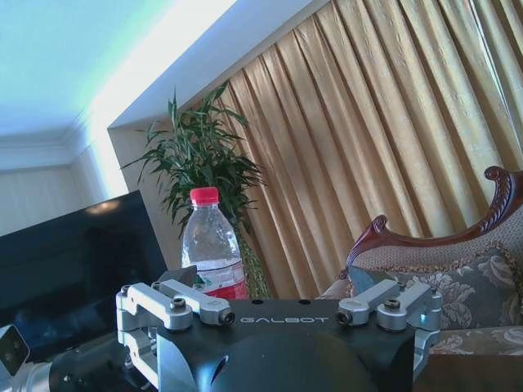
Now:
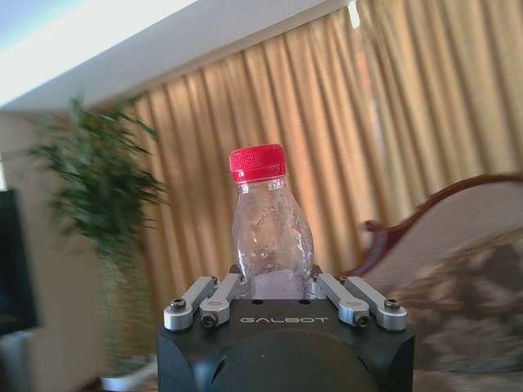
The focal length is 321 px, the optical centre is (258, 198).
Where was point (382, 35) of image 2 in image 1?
out of view
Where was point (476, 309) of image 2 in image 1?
out of view
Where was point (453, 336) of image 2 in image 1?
out of view
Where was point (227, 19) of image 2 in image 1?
out of view
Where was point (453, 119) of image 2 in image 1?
out of view
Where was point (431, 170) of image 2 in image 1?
out of view
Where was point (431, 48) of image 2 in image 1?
out of view
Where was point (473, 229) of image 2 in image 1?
out of view
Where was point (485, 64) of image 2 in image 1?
out of view
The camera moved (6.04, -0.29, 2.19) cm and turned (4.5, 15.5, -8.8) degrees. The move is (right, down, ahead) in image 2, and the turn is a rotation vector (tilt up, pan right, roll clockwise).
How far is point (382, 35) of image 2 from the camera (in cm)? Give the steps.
Match in image 1: out of view, so can't triangulate
Estimated depth ≈ 182.1 cm
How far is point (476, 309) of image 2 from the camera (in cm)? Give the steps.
Match in image 1: out of view, so can't triangulate
Estimated depth ≈ 105.2 cm
